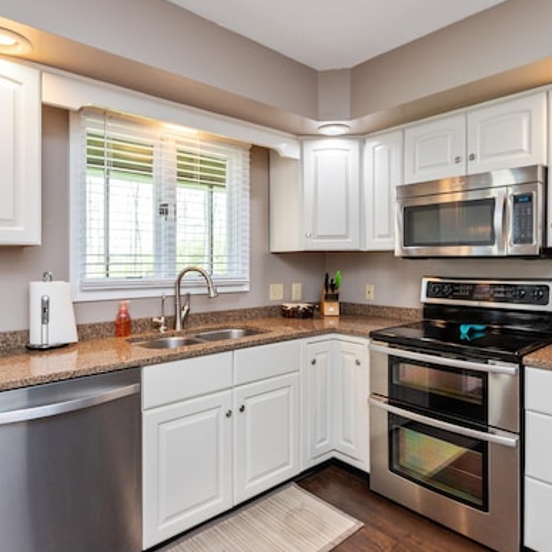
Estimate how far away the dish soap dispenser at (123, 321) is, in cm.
227.9
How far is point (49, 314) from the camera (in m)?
1.90
